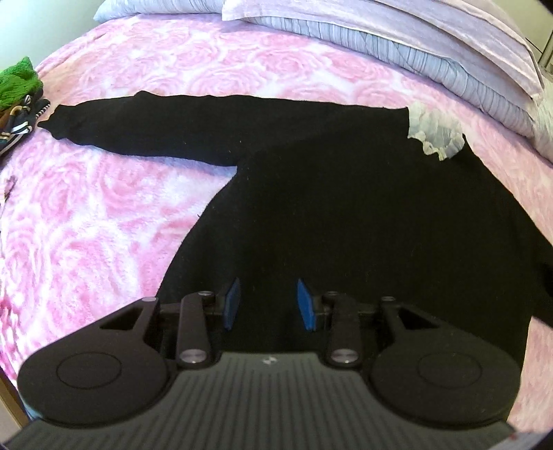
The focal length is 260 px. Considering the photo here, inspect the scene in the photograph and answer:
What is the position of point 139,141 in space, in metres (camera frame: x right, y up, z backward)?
(-0.168, 0.107, -0.297)

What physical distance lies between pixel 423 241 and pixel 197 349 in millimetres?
245

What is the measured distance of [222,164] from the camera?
0.279m

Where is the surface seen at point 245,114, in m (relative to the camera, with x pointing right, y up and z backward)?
(-0.031, 0.143, -0.321)

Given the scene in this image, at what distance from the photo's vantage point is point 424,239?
234 millimetres

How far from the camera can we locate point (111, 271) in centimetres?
21.5

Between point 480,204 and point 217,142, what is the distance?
0.349 m

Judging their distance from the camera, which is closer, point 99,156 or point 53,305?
point 53,305

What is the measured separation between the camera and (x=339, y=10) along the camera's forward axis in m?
0.387

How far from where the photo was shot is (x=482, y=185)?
0.925ft

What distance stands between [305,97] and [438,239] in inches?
10.77

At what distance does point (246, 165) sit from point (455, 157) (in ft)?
0.996

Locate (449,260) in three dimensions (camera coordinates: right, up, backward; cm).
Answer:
(18.8, -3.8, -22.4)

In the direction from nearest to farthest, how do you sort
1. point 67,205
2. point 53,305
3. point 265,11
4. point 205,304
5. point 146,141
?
1. point 205,304
2. point 53,305
3. point 67,205
4. point 146,141
5. point 265,11

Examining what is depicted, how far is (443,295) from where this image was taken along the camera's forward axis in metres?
0.205

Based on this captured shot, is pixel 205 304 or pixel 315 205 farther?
pixel 315 205

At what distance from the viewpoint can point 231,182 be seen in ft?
0.818

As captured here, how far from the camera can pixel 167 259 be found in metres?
0.226

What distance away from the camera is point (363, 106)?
33.6 centimetres

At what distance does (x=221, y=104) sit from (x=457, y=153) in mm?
353

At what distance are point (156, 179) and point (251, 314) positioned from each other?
18.5cm

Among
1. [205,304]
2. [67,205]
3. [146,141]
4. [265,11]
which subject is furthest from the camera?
[265,11]

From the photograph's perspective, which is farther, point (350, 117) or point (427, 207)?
point (350, 117)
